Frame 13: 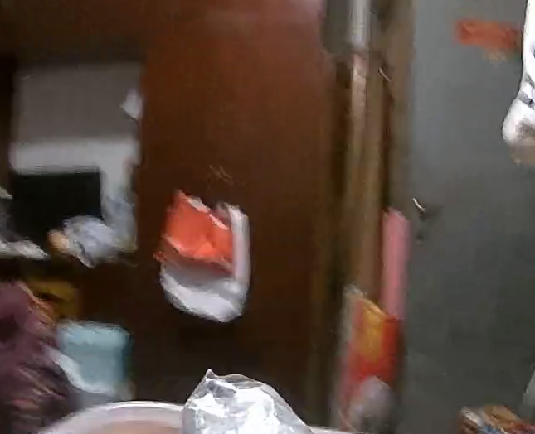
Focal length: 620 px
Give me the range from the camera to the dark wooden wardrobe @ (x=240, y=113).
7.9 feet.
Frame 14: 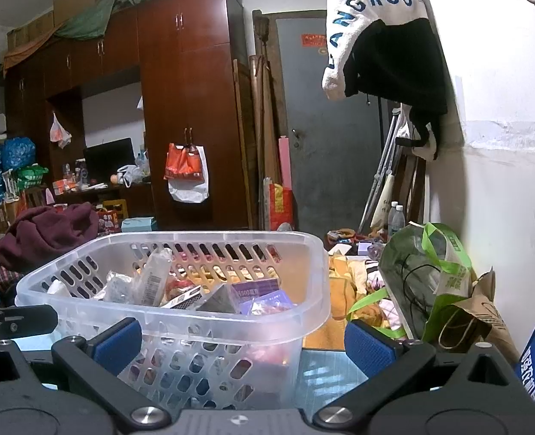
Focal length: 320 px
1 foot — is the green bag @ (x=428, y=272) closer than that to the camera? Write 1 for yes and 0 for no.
0
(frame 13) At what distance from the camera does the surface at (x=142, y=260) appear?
8.3 feet.
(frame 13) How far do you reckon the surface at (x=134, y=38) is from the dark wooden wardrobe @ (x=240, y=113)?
2.1 feet.
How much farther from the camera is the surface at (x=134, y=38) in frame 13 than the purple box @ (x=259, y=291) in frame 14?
7.6 feet.
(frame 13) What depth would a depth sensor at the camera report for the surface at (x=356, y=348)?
8.0 feet.
